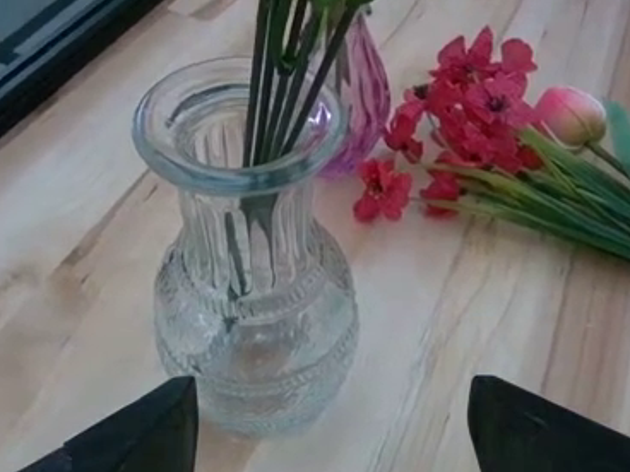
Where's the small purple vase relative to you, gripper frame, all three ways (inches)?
Approximately 1.0 in to the right, 2.7 in up and 7.7 in forward.
